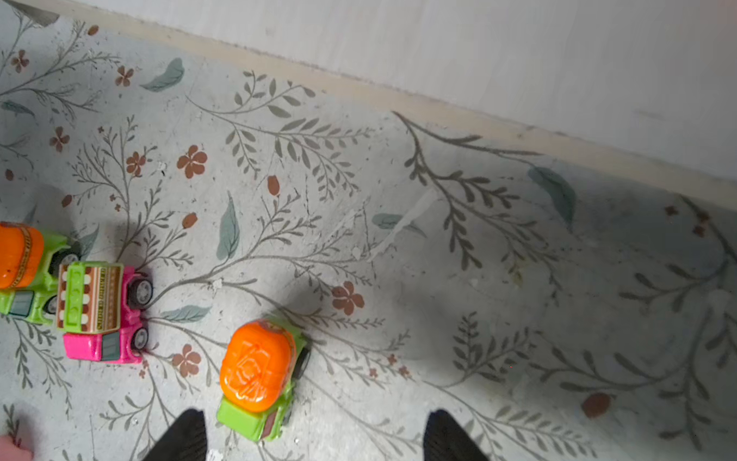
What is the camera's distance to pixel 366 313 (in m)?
0.17

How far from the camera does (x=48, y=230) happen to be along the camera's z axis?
0.592 ft

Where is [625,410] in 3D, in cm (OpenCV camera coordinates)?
(9.5, 6.3, 15.5)

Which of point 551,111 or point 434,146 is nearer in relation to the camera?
point 551,111

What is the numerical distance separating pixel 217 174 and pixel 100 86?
0.311ft

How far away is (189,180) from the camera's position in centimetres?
18.2

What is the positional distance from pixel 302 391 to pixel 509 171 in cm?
13.0

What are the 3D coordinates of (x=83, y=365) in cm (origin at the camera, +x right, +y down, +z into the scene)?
(-15.7, 7.0, 18.3)

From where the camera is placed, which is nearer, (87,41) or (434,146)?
(434,146)

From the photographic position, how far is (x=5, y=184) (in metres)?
0.20

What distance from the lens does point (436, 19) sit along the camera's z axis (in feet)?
0.35

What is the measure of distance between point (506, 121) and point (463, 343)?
0.306 feet

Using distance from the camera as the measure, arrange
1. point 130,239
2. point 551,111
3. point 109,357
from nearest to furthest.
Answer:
point 551,111, point 109,357, point 130,239

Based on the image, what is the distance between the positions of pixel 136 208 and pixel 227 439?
0.12 meters

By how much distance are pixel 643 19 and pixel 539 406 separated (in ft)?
0.42

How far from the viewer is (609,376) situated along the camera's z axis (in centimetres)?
15.6

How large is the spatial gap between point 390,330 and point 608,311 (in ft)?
0.28

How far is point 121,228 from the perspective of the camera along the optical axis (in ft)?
0.61

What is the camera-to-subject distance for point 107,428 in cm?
17.9

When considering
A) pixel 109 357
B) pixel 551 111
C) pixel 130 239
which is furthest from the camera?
pixel 130 239

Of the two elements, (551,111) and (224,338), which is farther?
(224,338)

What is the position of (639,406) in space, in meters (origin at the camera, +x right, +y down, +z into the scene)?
(0.099, 0.061, 0.154)

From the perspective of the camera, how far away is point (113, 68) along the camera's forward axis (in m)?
0.19
